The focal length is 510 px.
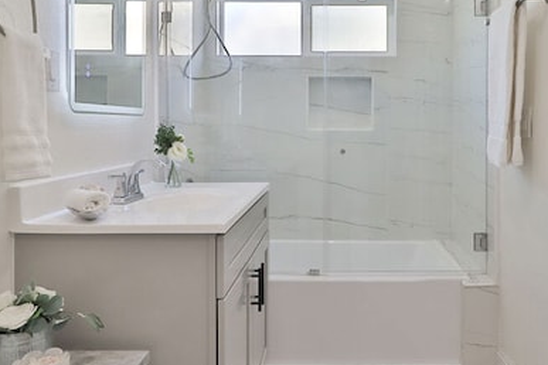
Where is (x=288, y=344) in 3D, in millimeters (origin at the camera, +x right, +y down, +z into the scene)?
(77, 813, 2599)

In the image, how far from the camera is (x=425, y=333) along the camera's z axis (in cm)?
254

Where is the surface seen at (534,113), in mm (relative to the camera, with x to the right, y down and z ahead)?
(1061, -279, 1974)

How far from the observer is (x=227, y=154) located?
3227 millimetres

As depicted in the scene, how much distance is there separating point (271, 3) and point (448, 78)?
125 cm

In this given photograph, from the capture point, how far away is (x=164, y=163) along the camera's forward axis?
8.72 ft

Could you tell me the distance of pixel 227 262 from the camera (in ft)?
4.91

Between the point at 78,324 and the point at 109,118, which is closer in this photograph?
the point at 78,324

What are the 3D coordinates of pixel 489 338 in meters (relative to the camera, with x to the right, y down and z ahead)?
(1.08, 0.78, 2.49)

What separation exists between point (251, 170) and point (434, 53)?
140cm

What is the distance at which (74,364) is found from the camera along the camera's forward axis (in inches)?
53.2

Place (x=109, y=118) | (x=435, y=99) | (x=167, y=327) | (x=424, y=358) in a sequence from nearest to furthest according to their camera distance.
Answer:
(x=167, y=327)
(x=109, y=118)
(x=424, y=358)
(x=435, y=99)

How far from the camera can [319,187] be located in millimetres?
3255

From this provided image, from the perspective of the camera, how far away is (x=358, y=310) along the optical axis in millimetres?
2579

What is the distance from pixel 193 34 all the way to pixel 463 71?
5.46ft

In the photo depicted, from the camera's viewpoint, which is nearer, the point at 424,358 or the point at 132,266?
the point at 132,266

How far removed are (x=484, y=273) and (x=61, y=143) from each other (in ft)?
6.90

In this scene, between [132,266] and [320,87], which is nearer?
[132,266]

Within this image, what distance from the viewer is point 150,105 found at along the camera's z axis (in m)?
2.56

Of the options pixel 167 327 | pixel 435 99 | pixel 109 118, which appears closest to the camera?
pixel 167 327

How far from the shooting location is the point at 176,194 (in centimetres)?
223

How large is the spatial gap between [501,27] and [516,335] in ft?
4.49

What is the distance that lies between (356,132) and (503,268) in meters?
1.21
